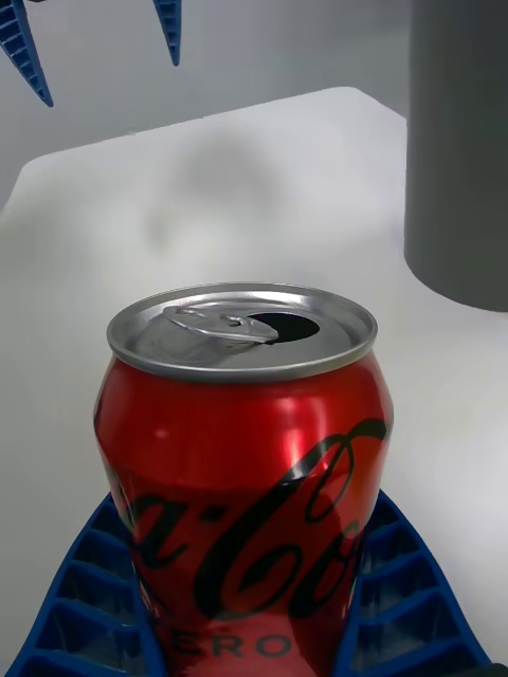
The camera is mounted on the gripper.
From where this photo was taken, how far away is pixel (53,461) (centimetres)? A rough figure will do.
28 cm
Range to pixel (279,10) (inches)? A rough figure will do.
48 in
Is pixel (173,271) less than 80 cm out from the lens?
yep
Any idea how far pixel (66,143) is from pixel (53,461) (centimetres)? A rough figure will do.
126 cm
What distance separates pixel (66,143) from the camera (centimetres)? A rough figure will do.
125 cm
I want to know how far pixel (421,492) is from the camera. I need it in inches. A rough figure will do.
10 in
